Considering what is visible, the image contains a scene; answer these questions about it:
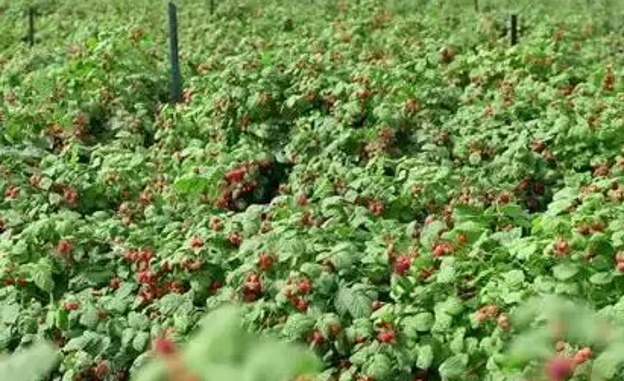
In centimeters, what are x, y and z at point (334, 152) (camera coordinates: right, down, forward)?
(15, -26, 896)

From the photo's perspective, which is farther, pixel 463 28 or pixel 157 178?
pixel 463 28

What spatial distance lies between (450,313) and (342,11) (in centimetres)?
1668

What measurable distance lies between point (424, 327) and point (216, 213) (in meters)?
2.81

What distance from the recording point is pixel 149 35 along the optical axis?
14.5 meters

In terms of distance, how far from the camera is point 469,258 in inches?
220

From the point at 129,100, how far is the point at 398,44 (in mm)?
3498

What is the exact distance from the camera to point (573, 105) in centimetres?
949

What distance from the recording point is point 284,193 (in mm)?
7916

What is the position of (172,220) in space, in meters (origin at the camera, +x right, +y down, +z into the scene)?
(-0.79, 0.17, 7.40)

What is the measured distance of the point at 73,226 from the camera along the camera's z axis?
22.0 ft

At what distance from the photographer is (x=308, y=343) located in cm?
523

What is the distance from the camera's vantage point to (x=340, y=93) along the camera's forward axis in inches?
396

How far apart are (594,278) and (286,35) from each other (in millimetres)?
11117

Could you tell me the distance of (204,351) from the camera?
1443mm

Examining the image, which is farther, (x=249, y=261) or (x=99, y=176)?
(x=99, y=176)

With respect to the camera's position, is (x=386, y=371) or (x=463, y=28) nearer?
(x=386, y=371)

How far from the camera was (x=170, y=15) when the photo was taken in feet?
38.7

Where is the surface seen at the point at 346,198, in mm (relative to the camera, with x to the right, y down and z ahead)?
(185, 40, 6993)

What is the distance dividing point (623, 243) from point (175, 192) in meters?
3.43

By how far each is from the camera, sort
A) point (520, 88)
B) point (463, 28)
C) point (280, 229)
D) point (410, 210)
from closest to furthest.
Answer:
point (280, 229) < point (410, 210) < point (520, 88) < point (463, 28)

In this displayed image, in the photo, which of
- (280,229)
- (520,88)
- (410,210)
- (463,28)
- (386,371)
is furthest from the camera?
(463,28)

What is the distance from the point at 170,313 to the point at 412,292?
111 cm
